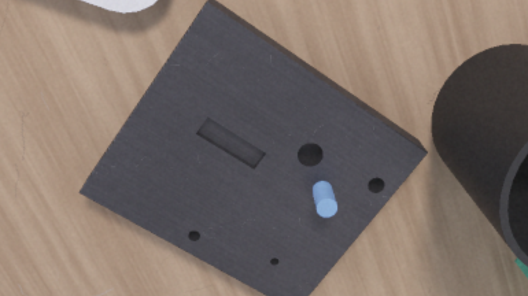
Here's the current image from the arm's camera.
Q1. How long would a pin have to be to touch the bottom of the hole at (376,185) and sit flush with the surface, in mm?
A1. 11 mm

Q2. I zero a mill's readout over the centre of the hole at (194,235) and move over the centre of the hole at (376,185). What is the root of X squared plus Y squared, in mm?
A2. 88 mm

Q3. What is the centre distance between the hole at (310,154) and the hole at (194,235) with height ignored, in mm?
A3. 67 mm

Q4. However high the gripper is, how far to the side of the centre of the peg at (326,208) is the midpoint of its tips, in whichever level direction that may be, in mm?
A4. 40 mm

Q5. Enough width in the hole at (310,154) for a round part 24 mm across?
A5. no

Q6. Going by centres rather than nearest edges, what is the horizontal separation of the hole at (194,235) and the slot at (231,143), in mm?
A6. 50 mm

